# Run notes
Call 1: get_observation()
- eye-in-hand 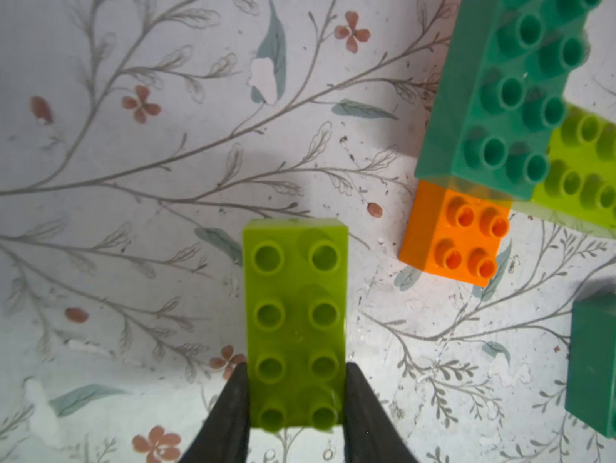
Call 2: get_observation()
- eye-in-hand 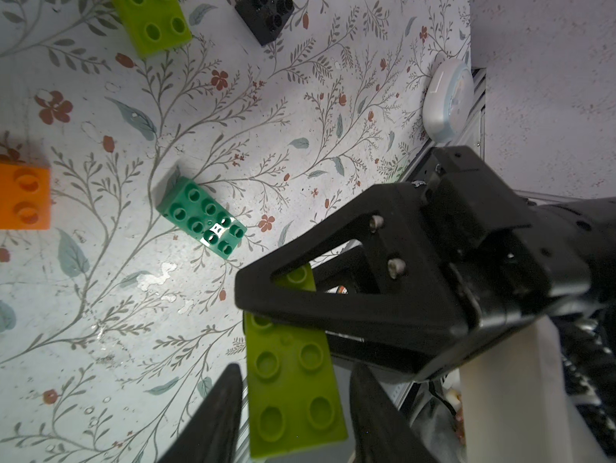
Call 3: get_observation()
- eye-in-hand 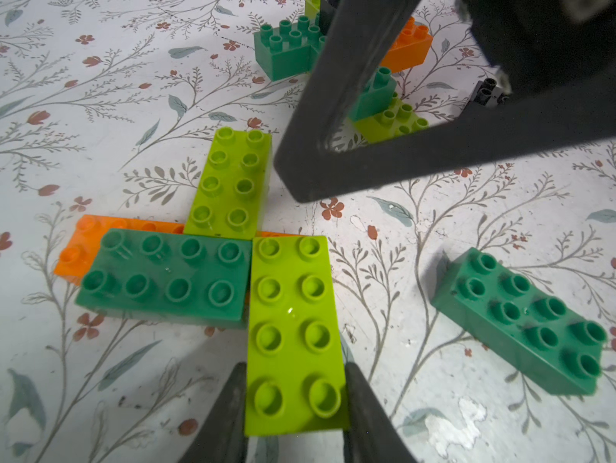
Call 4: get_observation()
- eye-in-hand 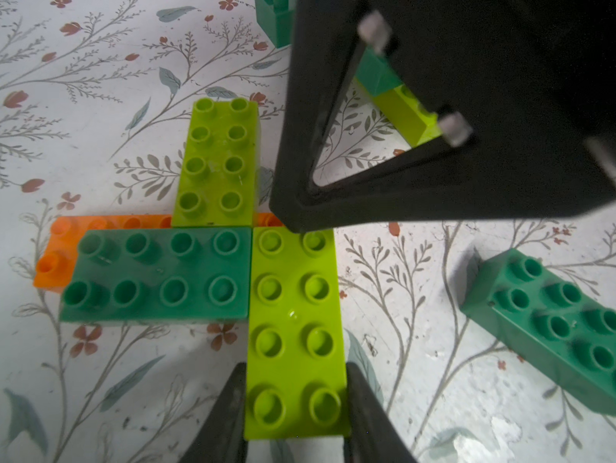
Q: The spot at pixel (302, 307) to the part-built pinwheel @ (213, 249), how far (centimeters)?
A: About 3.9 centimetres.
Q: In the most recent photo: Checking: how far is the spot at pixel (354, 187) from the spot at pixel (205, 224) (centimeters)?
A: About 6.2 centimetres, straight-line.
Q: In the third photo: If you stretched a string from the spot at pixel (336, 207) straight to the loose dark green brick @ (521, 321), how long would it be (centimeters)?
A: The distance is about 10.5 centimetres.
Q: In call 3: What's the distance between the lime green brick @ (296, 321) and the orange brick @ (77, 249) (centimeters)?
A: They're about 10.7 centimetres apart.
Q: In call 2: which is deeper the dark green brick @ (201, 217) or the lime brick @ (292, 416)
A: The dark green brick, by depth.
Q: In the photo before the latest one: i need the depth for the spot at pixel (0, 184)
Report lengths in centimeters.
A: It's about 15.9 centimetres away.
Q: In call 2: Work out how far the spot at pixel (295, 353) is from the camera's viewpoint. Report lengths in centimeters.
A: Approximately 9.2 centimetres.
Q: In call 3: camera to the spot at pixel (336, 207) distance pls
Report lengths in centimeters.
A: Roughly 16.3 centimetres.
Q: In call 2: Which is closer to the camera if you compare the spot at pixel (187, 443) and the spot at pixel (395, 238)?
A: I'd say the spot at pixel (187, 443).
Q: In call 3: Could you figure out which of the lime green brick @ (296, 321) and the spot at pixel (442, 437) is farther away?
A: I think the spot at pixel (442, 437).
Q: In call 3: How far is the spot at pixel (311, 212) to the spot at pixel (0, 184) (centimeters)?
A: I get 20.0 centimetres.
